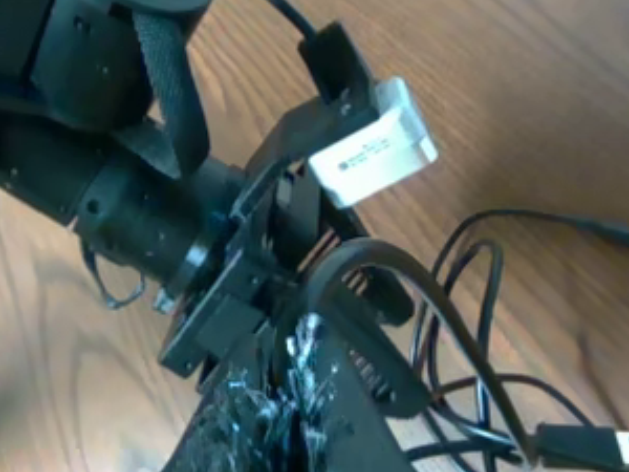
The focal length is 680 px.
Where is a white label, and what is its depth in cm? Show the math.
Location: (374, 143)
Edge pixels: (314, 171), (420, 116)
Size in the image = sqrt((420 - 314)^2 + (171 - 116)^2) = 119 px
True size: about 4.2 cm
Distance from the camera = focal length * true size / size in the image = 680 * 4.2 / 119 = 24.0 cm
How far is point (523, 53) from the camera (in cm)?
48.3
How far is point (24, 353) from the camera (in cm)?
58.1
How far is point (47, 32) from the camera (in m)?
0.211
